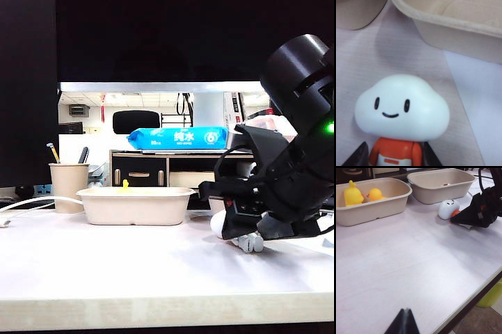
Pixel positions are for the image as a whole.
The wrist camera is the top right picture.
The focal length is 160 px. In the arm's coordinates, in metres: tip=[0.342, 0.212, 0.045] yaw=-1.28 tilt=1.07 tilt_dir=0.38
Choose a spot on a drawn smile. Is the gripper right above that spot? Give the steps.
Drawn smile: at (390, 116)
Going straight down, the gripper lands at: (396, 143)
Error right in the picture ≈ 0.000 m
Error up in the picture ≈ 0.011 m
Picture right, in the arm's axes = (cos(yaw), sin(yaw)) = (cos(-1.28), sin(-1.28)) = (0.287, -0.958)
Picture up, in the arm's axes = (-sin(yaw), cos(yaw)) = (0.958, 0.287)
Move = error right * picture right + error up * picture up = 0.000 * (0.287, -0.958) + 0.011 * (0.958, 0.287) = (0.011, 0.003) m
Goal = tip + move = (0.342, 0.212) + (0.011, 0.003) = (0.353, 0.215) m
Length of the move = sqrt(0.011^2 + 0.003^2) = 0.011 m
Lined up (within 0.02 m)? 0.011 < 0.02, so yes
